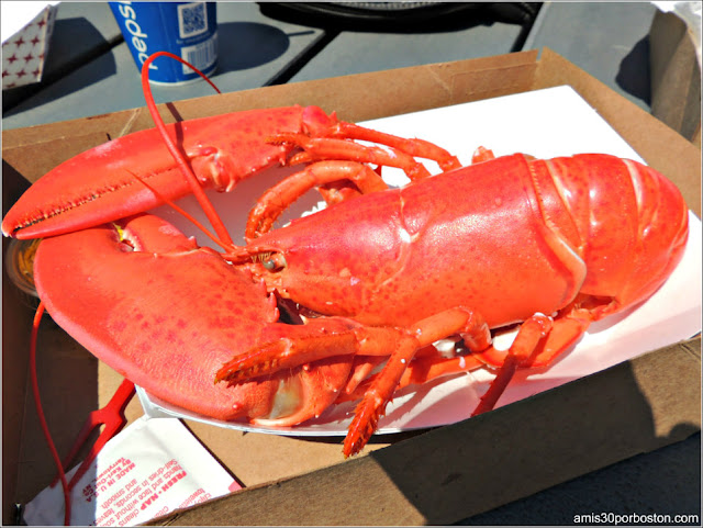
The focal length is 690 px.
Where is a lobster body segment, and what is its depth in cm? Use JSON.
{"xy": [488, 240], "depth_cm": 29.0}
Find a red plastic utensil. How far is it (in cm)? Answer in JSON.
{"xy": [98, 420], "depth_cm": 31.5}
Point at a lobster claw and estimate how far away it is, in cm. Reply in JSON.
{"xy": [175, 319], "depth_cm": 25.9}
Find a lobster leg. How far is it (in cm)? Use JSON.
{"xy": [358, 344], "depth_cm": 26.9}
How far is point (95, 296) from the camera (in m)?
0.268
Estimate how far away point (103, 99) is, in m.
0.441
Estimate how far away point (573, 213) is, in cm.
30.1
